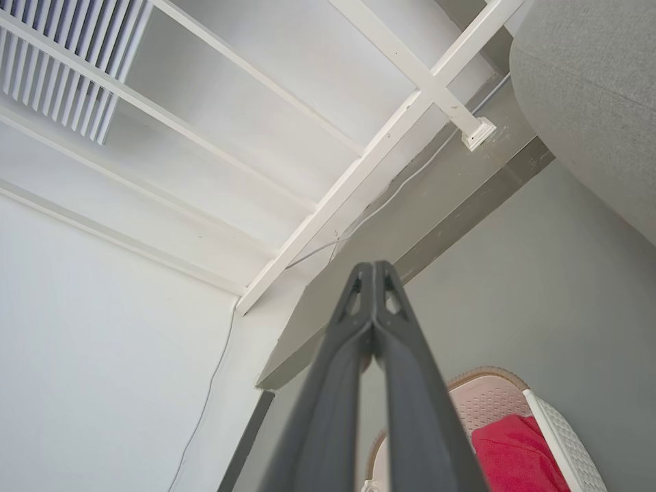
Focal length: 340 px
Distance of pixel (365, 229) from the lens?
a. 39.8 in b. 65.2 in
a.

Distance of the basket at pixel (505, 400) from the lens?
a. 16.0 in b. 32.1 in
a.

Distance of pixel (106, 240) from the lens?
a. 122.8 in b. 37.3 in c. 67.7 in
b.

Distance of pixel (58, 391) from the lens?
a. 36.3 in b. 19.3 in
a.

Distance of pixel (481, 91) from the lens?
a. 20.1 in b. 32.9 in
b.

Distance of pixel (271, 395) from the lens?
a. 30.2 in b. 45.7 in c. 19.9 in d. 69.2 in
b.

